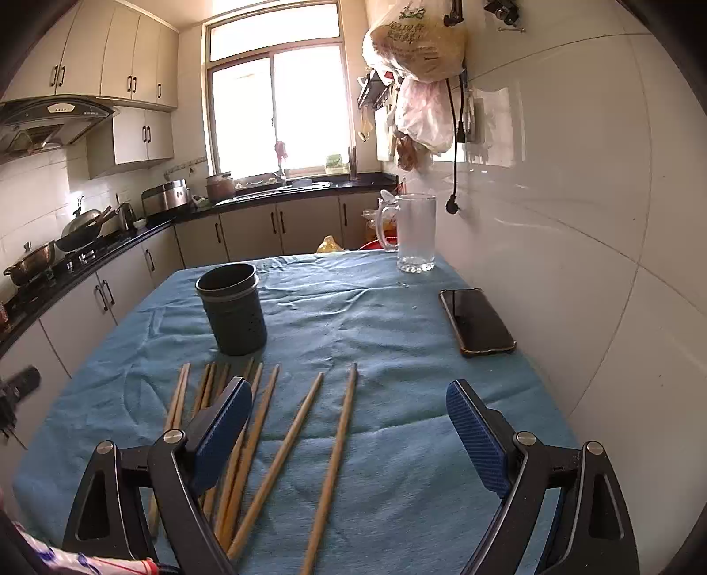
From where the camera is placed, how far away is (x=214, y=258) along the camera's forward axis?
5.242ft

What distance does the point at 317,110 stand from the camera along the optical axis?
1.701 meters

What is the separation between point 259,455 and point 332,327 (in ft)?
0.697

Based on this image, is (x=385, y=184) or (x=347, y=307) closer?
(x=347, y=307)

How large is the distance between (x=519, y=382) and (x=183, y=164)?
2.473 meters

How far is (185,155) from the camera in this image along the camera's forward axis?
1.675 m

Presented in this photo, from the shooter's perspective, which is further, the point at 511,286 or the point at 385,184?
the point at 385,184

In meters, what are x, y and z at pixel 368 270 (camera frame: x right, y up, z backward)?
(0.041, 0.074, -0.556)

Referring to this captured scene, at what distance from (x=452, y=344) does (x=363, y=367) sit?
0.121m

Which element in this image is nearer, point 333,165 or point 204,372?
point 204,372

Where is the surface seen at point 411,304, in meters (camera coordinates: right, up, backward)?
(0.099, 0.002, -0.423)

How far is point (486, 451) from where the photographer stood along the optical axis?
0.071 metres

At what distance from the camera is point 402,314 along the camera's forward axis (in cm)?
40.2

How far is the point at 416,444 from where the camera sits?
0.697 feet

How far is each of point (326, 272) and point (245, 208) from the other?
1169 mm

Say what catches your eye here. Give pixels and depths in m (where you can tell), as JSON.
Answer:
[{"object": "wall", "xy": [545, 295], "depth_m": 0.378}, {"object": "tabletop", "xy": [397, 465], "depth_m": 0.196}, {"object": "clear glass mug", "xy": [413, 232]}, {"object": "blue cloth", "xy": [362, 310], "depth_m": 0.420}, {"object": "dark cylindrical holder", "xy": [231, 310], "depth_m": 0.304}, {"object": "black phone", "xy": [477, 321], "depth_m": 0.355}]

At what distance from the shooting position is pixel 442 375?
286 mm

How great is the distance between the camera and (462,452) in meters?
0.197
